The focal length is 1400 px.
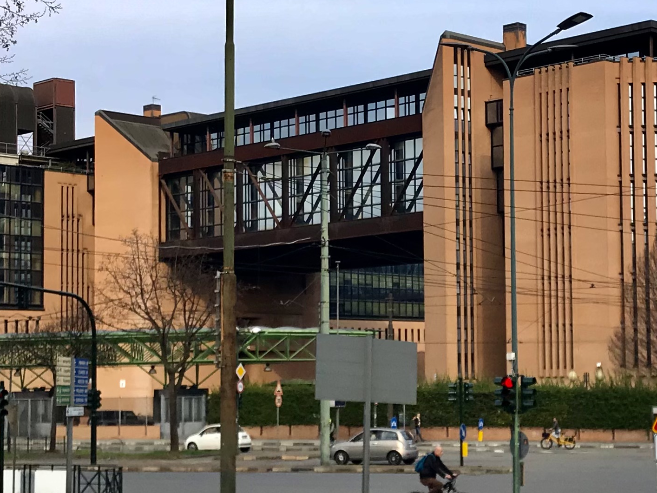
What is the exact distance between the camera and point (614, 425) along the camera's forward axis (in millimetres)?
71711

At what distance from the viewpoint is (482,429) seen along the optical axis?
7528 cm

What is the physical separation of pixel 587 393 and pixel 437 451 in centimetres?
4658

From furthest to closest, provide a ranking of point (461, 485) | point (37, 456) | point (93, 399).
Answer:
point (37, 456), point (93, 399), point (461, 485)

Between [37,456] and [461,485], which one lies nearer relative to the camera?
[461,485]

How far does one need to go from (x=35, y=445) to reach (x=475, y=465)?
3582 cm

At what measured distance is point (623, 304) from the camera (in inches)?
3092

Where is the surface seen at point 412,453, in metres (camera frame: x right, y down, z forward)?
(3.27, 8.06, 54.64)

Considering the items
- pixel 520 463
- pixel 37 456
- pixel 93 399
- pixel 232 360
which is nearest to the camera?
pixel 232 360

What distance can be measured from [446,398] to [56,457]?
73.4 feet

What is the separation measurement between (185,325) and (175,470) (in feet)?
80.1

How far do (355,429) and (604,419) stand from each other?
49.1 ft

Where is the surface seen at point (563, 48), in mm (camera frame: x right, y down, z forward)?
(6066, -5101, 35623)

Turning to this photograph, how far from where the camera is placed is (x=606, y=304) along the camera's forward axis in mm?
79440

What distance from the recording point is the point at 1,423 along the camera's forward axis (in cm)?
3528

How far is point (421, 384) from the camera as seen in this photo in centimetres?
7940

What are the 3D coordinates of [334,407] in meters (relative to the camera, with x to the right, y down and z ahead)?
(0.32, 7.81, 68.10)

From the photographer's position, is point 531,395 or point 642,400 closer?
point 531,395

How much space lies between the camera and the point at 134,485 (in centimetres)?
4481

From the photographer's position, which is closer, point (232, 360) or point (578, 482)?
point (232, 360)

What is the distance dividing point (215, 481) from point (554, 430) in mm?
27295

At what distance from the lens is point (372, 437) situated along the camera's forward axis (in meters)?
56.6

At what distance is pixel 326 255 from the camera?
48412mm
